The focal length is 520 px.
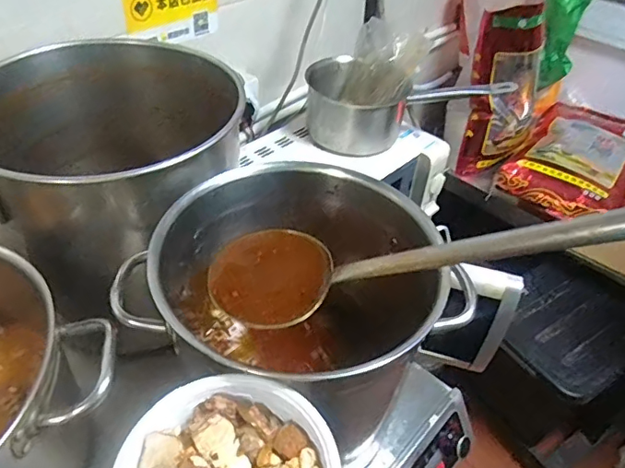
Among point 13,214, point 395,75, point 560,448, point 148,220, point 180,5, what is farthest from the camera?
point 560,448

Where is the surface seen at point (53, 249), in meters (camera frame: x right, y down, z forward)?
(-0.331, 0.019, 0.669)

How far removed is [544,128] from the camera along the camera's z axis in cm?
178.9

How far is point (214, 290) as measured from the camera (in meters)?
0.482

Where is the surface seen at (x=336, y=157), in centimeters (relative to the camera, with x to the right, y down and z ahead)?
(4.8, -15.1, 103.6)

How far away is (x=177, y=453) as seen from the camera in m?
0.417

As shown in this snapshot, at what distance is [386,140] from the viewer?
1.042 metres

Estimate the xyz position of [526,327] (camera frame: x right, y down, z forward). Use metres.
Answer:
(0.687, 0.300, 1.675)

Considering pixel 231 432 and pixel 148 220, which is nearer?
pixel 231 432

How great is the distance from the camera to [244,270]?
0.505 metres

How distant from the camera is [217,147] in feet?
2.357

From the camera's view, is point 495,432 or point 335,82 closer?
point 335,82

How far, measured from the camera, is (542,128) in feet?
5.875

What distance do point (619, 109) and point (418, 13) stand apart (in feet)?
3.266

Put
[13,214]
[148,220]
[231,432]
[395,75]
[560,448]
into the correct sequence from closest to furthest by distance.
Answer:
[231,432]
[13,214]
[148,220]
[395,75]
[560,448]

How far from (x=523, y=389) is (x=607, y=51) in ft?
3.958

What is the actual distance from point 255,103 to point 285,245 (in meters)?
0.681

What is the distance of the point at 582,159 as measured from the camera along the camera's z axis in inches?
66.72

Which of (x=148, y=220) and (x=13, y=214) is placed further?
(x=148, y=220)

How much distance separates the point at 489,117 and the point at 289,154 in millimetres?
900

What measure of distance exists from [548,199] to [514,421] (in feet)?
2.341

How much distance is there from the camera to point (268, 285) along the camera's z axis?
1.636ft

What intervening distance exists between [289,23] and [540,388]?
52.43 inches
